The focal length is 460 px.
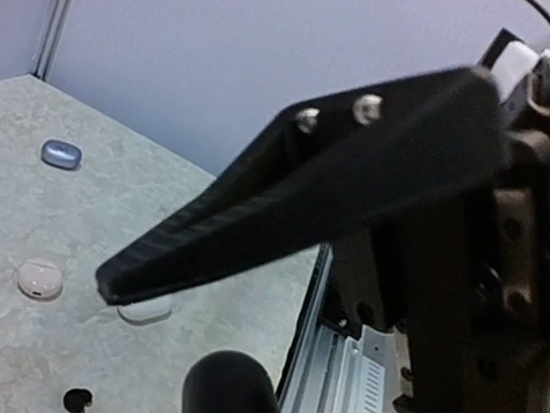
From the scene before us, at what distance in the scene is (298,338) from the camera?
587 mm

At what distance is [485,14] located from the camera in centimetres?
69.7

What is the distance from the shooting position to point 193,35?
0.83 m

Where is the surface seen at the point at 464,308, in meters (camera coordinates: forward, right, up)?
(0.114, 0.051, -0.026)

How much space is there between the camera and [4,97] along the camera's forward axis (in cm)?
72.9

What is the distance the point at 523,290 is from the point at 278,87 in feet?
2.51

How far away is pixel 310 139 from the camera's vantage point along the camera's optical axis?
11.5 centimetres

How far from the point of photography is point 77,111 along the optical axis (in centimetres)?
81.8

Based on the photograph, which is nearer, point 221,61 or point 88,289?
point 88,289

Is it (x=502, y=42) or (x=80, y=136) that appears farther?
(x=80, y=136)

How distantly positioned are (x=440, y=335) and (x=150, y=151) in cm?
75.6

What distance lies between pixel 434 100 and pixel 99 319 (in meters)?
0.45

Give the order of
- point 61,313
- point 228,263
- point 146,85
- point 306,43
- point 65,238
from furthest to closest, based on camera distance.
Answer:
point 146,85
point 306,43
point 65,238
point 61,313
point 228,263

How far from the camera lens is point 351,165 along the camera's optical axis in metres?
0.08

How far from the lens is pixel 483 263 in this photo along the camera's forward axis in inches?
4.40

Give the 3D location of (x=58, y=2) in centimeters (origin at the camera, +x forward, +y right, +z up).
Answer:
(84.3, -45.2, 44.5)

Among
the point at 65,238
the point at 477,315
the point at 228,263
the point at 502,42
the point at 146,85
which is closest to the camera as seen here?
the point at 228,263

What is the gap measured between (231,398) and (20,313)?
39.4 centimetres

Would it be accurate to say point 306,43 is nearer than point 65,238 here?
No

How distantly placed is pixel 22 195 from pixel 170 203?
233 mm

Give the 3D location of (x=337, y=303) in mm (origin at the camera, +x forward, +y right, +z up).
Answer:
(682, 96, -145)

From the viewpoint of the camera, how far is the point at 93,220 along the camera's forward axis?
57.5 cm

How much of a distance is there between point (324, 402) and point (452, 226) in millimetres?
446
